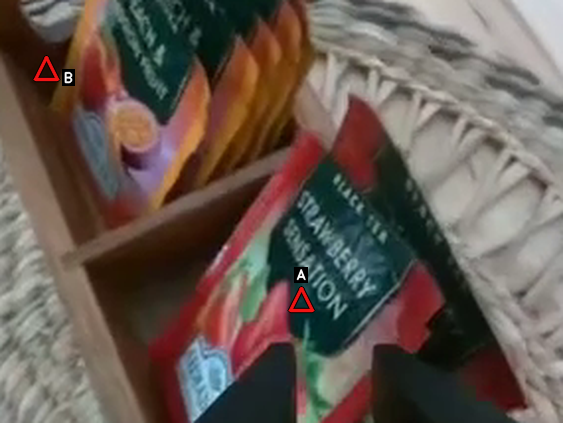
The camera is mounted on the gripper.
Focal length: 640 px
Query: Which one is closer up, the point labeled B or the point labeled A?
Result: point labeled A
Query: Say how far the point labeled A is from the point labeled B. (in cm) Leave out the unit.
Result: 11.9
